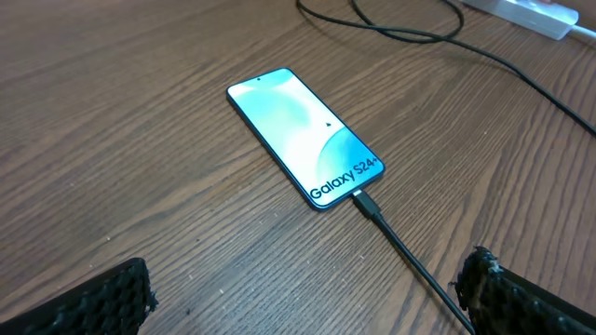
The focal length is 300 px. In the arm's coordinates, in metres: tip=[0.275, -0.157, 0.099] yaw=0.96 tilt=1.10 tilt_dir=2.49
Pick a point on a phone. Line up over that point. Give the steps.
Phone: at (330, 164)
Spot straight below the gripper: (281, 331)
Error right in the image ≈ 0.035 m
Error up in the image ≈ 0.124 m
Image right, in the arm's axes = (cos(yaw), sin(yaw)) = (cos(0.96), sin(0.96)) = (0.574, 0.819)
Image up, in the arm's axes = (-sin(yaw), cos(yaw)) = (-0.819, 0.574)
Move = error right · image right + error up · image up = 0.035 · (0.574, 0.819) + 0.124 · (-0.819, 0.574) = (-0.081, 0.100) m
Target = tip + move = (0.275, -0.157) + (-0.081, 0.100) = (0.194, -0.057) m
Length of the move = √((-0.081)² + 0.100²) = 0.129 m
Lined up before moving (within 0.02 m)? 0.129 ≥ 0.02, so no
